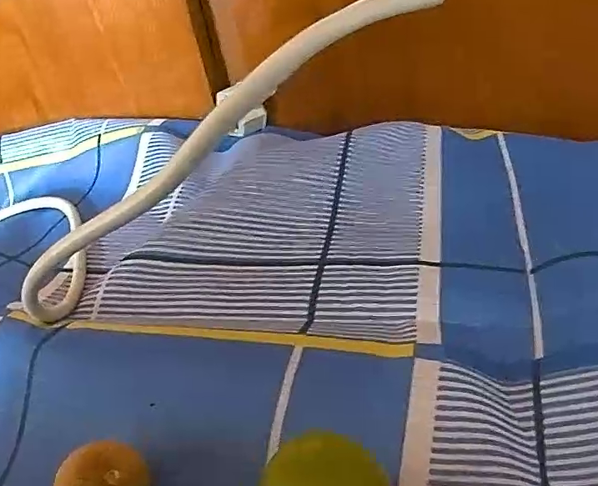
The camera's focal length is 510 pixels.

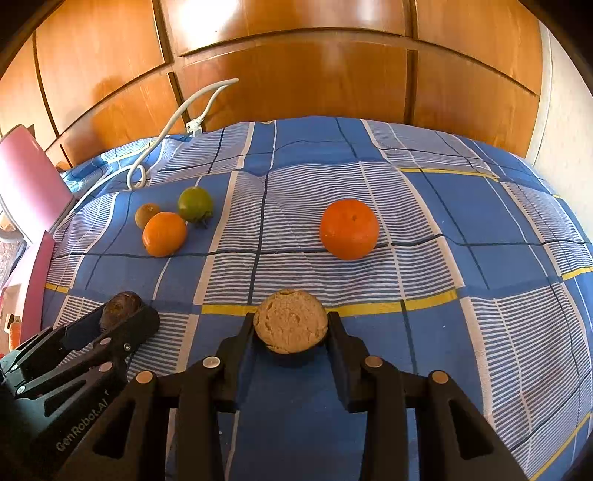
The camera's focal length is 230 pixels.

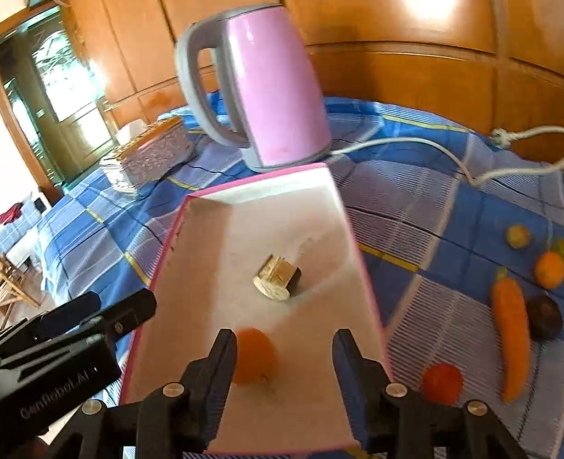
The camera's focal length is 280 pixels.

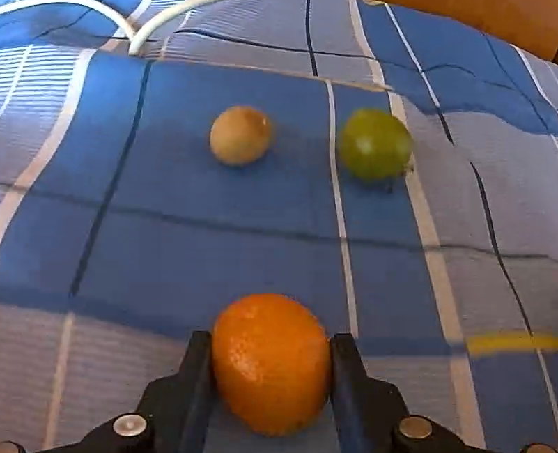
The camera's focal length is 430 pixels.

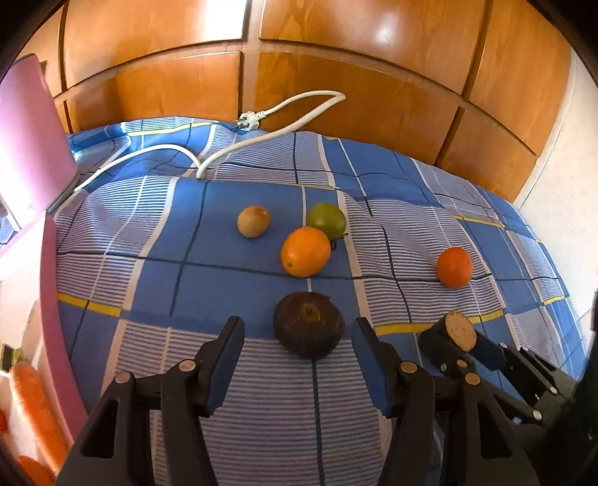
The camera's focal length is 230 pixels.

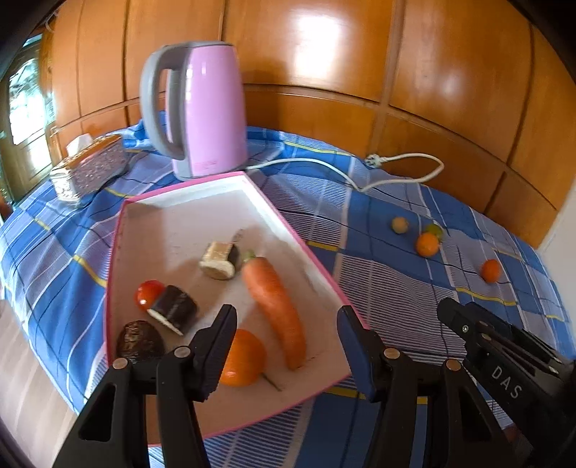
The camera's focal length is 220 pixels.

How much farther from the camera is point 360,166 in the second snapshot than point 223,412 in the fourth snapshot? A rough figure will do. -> 10 centimeters
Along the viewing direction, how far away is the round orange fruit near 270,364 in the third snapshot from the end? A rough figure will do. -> approx. 10 centimeters
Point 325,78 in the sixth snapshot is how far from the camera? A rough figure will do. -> approx. 36 centimeters
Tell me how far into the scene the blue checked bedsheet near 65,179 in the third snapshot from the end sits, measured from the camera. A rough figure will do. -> approx. 16 centimeters
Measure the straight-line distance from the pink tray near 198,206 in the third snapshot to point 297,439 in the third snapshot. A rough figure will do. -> approx. 30 centimeters
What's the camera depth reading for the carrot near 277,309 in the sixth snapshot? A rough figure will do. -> approx. 16 centimeters
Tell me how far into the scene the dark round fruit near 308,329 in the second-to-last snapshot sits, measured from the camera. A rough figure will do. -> approx. 12 centimeters
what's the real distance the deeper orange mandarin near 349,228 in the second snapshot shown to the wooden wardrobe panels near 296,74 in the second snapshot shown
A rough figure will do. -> approx. 30 centimeters
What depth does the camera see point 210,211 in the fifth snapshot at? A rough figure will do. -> approx. 20 centimeters
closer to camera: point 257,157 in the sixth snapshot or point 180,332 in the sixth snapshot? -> point 180,332 in the sixth snapshot
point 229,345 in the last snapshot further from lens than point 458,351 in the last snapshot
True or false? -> false
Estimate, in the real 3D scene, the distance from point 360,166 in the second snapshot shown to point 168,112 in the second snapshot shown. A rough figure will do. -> approx. 35 centimeters
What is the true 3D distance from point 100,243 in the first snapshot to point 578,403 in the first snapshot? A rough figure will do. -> approx. 22 centimeters
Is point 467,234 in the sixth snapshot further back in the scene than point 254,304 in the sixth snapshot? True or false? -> true
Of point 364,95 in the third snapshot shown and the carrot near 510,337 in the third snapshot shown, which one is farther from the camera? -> point 364,95 in the third snapshot shown
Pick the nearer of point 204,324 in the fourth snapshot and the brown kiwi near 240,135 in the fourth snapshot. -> point 204,324 in the fourth snapshot
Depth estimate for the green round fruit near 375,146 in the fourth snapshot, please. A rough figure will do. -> approx. 18 centimeters
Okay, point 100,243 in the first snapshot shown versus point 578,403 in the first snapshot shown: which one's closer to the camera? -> point 578,403 in the first snapshot shown
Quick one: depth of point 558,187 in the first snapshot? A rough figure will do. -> approx. 21 centimeters
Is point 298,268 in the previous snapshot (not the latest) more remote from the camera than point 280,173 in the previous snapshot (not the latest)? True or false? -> false
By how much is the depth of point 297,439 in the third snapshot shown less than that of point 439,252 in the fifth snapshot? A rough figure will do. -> 7 centimeters
